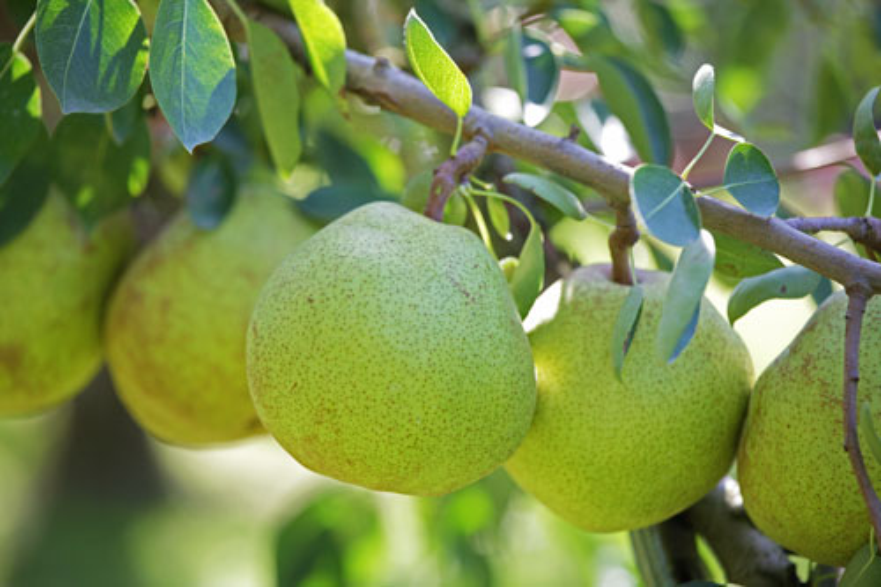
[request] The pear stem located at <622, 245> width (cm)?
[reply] approximately 0.8 centimeters
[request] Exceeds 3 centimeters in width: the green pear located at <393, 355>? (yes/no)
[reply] yes
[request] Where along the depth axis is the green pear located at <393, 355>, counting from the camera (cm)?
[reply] approximately 41.4 centimeters
